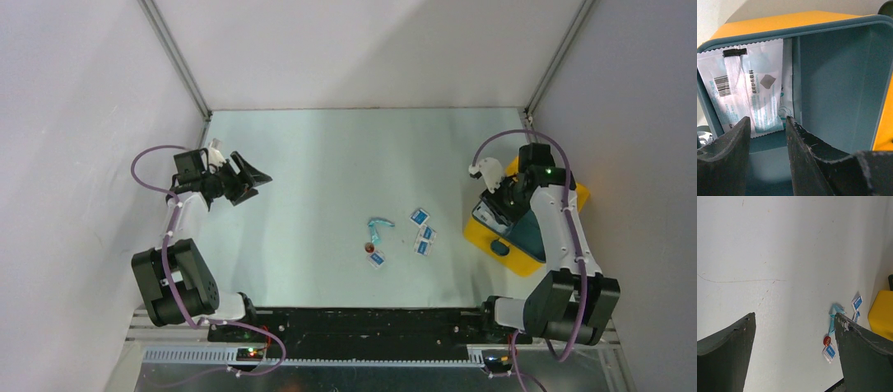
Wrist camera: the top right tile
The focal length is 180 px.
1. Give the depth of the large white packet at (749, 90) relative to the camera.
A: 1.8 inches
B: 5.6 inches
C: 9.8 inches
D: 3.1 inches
B: 5.6 inches
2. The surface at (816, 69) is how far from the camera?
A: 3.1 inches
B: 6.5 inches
B: 6.5 inches
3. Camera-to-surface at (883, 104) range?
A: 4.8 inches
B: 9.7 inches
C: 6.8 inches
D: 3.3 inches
C: 6.8 inches
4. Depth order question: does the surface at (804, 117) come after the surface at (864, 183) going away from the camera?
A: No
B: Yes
B: Yes
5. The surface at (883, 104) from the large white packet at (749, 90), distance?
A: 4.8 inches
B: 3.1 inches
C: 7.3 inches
A: 4.8 inches
